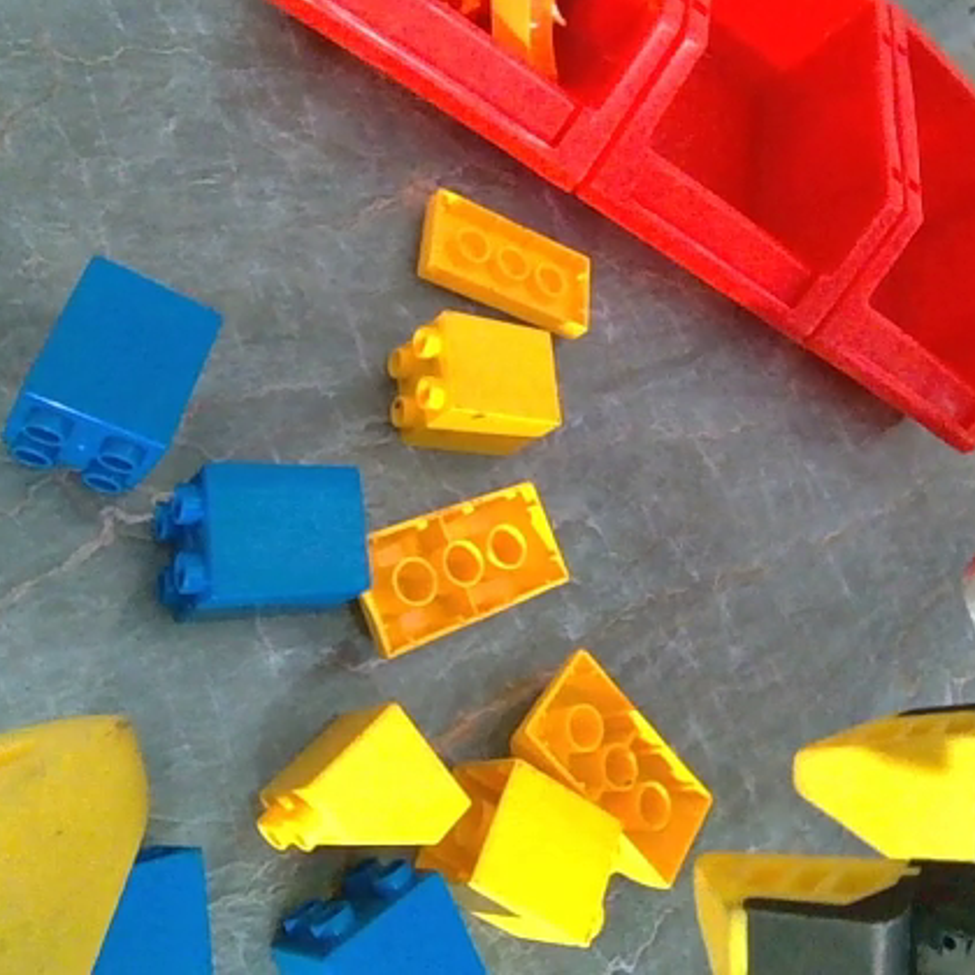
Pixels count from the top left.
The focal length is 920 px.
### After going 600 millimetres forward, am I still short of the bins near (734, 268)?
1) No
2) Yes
1

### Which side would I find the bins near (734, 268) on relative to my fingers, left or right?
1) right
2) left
1

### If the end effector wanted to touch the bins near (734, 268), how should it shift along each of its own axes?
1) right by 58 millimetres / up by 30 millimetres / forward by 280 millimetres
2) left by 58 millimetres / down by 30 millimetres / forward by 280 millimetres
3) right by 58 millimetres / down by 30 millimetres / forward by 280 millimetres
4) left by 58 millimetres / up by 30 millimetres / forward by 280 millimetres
3

